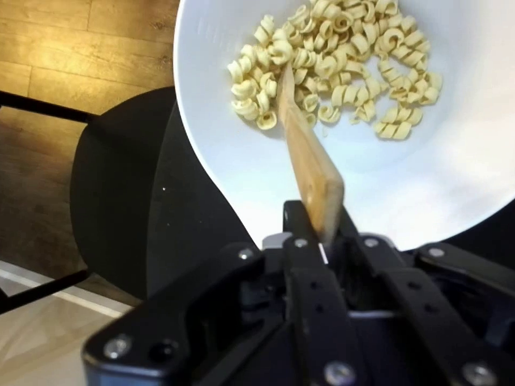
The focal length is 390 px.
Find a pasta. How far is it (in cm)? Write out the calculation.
Pixel: (337, 32)
Edge pixels: (227, 70), (428, 70)
Apparent size = 428 − 227 = 201 px
Actual size ≈ 18.3 cm
Distance from the camera = focal length × actual size ÷ apparent size = 390 × 18.3 ÷ 201 = 35.5 cm
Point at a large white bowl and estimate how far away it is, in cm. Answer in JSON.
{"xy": [429, 183], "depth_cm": 31.9}
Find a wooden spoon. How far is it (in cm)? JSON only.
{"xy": [320, 197], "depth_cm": 15.2}
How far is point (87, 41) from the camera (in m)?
1.36
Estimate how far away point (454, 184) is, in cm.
29.6
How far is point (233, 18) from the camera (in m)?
0.34
